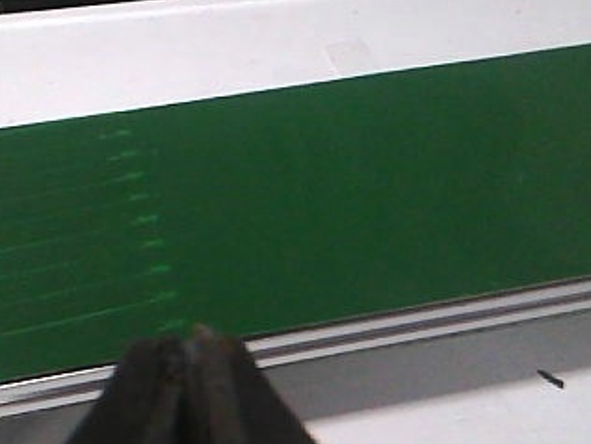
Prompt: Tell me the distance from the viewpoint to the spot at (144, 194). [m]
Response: Somewhere near 0.412m.

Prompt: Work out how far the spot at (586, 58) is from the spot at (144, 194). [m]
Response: 0.250m or so.

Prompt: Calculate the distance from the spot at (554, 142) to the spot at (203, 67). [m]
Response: Estimated: 0.234m.

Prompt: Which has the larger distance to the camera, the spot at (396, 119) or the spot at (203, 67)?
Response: It would be the spot at (203, 67).

